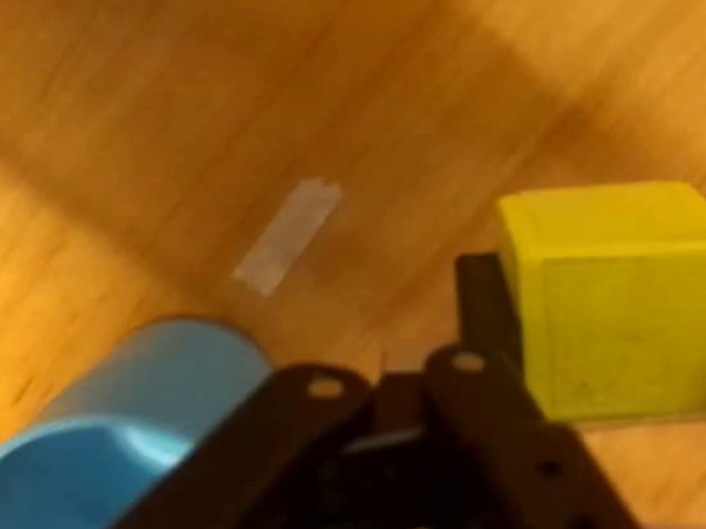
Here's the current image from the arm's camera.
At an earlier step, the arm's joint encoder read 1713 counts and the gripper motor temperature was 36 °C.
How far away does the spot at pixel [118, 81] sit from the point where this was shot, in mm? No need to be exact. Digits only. 259
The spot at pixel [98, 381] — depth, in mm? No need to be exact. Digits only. 232
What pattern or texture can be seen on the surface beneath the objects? The surface has a streaked wood grain running diagonally.
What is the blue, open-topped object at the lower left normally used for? Holding drinks
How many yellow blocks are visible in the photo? One
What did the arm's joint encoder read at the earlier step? 1713 counts
